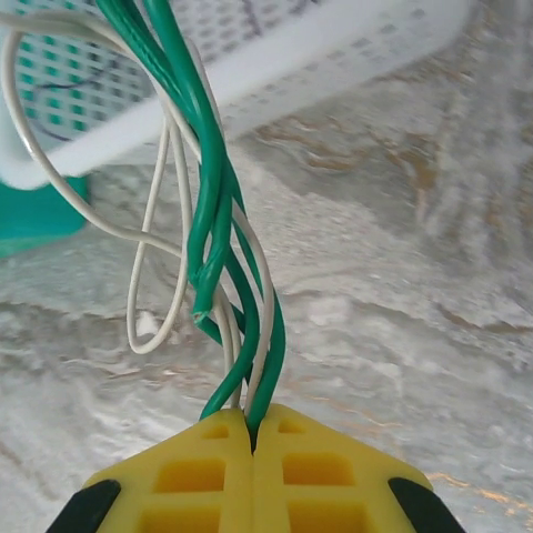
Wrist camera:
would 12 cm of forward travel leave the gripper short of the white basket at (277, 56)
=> no
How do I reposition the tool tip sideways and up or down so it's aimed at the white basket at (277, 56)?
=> Move the gripper 0.9 cm right and 7.4 cm up.
